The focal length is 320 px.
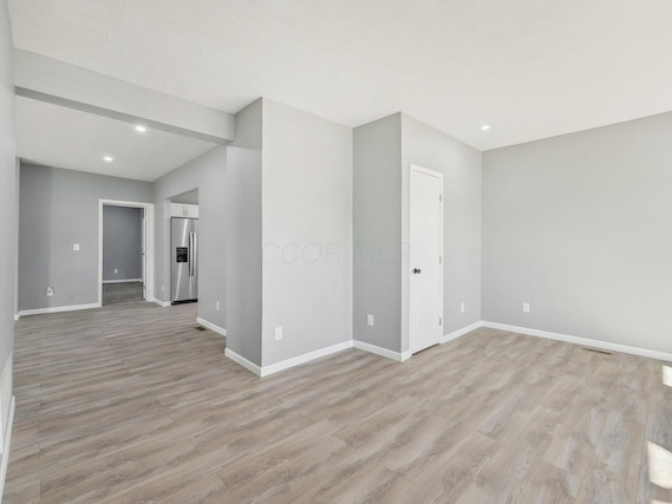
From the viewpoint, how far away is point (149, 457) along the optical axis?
6.22 ft

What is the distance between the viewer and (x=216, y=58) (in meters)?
2.40

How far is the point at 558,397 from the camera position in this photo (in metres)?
2.64

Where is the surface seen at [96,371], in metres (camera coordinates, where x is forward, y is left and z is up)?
(3.14, 2.38, -1.18)

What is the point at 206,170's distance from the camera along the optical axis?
497cm

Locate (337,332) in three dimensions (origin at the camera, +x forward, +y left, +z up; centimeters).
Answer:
(373, -1, -94)

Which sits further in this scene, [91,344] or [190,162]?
[190,162]

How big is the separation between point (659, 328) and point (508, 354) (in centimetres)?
162

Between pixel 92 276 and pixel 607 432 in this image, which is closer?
pixel 607 432

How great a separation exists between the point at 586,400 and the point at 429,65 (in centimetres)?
297

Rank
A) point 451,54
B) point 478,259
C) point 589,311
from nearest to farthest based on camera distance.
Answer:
point 451,54, point 589,311, point 478,259

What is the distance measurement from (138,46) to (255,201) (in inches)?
56.6

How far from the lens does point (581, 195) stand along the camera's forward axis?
3.97 metres

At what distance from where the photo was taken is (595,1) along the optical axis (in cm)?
187

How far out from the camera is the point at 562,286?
412 centimetres

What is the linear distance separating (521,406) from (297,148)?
306cm

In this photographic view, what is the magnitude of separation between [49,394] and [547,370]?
4550 millimetres

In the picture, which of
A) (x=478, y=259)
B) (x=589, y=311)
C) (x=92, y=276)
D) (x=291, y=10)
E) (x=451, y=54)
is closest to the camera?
(x=291, y=10)

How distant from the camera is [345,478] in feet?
5.70

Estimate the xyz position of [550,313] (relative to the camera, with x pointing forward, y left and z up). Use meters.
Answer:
(4.21, -2.84, -0.81)

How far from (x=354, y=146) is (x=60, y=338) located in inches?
181

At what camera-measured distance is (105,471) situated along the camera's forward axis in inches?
69.7

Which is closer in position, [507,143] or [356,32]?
[356,32]
